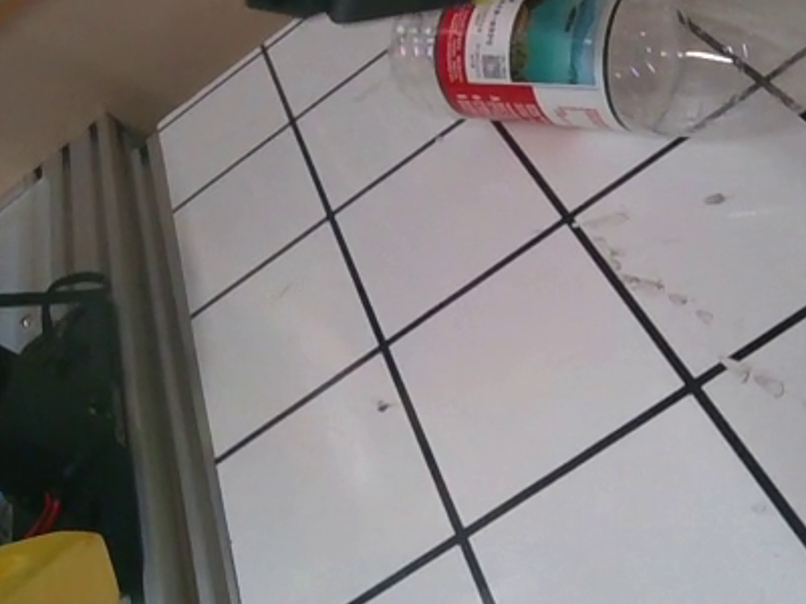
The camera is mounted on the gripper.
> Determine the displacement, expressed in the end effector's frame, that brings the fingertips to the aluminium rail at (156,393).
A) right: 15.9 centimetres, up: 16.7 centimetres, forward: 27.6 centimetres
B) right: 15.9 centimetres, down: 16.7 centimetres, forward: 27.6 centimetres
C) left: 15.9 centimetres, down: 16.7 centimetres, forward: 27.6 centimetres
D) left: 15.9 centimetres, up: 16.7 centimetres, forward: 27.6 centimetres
C
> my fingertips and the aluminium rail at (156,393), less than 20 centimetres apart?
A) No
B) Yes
A
